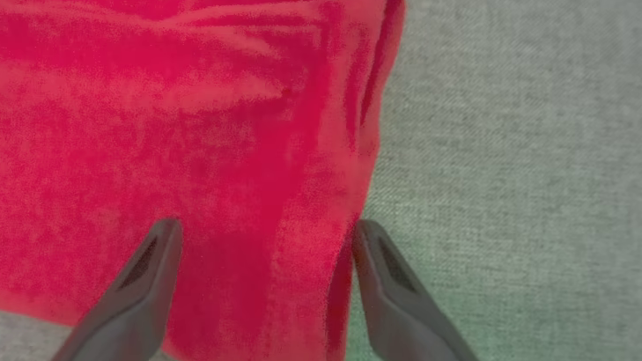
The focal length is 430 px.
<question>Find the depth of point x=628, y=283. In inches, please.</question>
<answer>5.0 inches</answer>
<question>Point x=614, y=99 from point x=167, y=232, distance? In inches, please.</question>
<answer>5.2 inches</answer>
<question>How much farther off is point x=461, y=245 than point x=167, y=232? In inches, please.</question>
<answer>1.1 inches</answer>
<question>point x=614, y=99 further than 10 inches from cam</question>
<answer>no</answer>
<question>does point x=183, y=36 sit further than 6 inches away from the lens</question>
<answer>no</answer>
